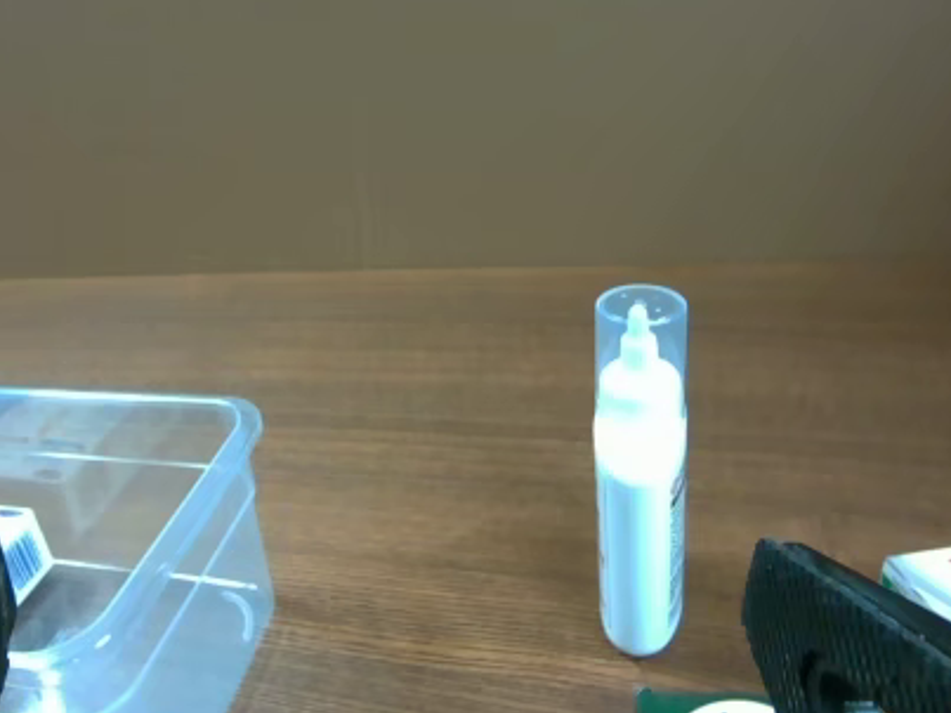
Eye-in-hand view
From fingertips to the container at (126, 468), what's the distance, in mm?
The container at (126, 468) lies roughly 275 mm from the fingertips.
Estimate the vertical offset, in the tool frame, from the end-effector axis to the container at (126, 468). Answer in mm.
The up/down offset of the container at (126, 468) from the tool axis, in the gripper frame, is 140 mm down.
